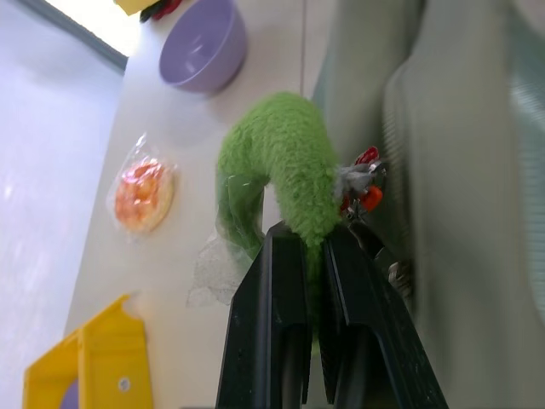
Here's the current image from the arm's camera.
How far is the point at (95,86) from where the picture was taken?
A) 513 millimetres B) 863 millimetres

B

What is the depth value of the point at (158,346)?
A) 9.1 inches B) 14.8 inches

B

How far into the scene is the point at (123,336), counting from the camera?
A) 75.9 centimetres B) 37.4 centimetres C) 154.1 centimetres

B

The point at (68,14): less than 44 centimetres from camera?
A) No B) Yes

A

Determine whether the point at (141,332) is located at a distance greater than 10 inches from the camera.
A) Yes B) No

A

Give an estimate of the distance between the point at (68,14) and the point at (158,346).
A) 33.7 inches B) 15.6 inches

A

